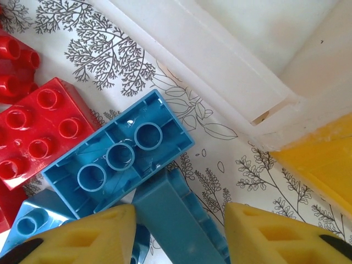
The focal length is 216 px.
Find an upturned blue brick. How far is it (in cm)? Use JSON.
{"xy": [118, 156], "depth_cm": 10.1}
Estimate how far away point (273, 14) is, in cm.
12.5
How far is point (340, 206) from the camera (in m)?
0.099
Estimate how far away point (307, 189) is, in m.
0.131
